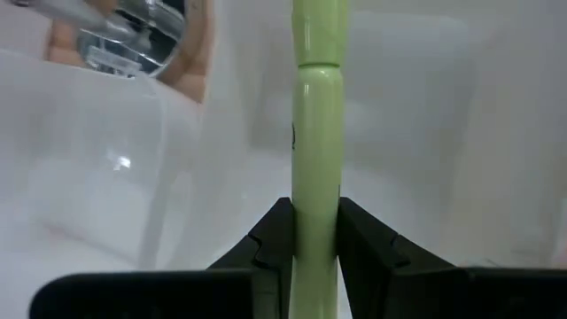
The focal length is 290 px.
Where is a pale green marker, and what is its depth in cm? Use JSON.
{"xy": [320, 14], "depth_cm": 8.4}
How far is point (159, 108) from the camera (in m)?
0.204
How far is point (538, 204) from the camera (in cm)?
14.8
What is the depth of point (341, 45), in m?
0.086
